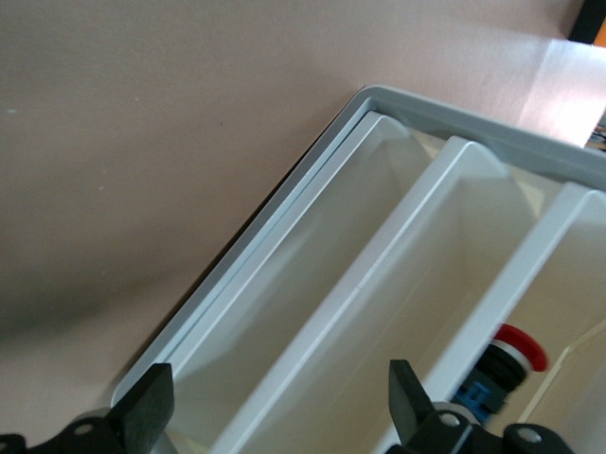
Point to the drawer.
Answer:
(303, 284)

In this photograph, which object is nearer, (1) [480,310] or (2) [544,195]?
(1) [480,310]

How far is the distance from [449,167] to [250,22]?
13.5 centimetres

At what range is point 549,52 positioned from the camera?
0.49 meters

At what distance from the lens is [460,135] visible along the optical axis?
22.2 centimetres

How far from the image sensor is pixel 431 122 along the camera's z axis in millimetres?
229

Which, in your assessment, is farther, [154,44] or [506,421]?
[506,421]

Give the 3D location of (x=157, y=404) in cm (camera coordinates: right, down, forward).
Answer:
(-5.5, 6.4, 13.5)

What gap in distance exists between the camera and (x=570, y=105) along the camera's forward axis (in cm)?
73.7

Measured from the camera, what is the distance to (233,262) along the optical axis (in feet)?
0.77

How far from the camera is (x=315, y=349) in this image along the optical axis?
0.645ft

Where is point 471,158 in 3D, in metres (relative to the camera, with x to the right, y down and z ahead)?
(0.100, -0.044, 0.221)

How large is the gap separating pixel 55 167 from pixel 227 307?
0.12 m

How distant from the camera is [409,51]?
0.28 metres

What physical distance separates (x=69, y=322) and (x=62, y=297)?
0.02m

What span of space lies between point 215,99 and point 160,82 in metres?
0.03

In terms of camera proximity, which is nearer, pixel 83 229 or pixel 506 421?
pixel 83 229

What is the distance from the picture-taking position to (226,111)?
19.5 cm
